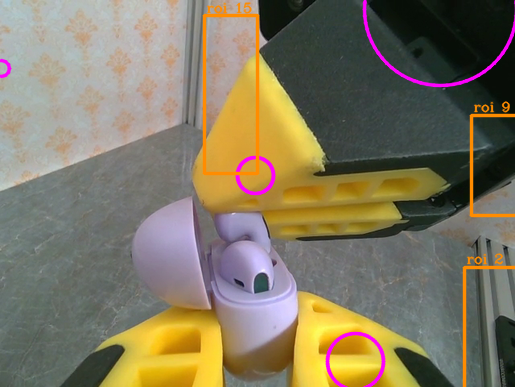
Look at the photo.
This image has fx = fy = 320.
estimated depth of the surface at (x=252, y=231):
4 inches
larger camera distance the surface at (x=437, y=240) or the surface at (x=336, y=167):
the surface at (x=437, y=240)
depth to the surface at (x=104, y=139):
26 inches
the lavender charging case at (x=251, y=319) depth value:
3 inches
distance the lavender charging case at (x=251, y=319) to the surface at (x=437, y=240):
25 inches
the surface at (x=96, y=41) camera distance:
22 inches
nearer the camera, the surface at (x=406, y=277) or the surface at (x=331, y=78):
the surface at (x=331, y=78)
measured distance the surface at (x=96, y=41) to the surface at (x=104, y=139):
7 inches
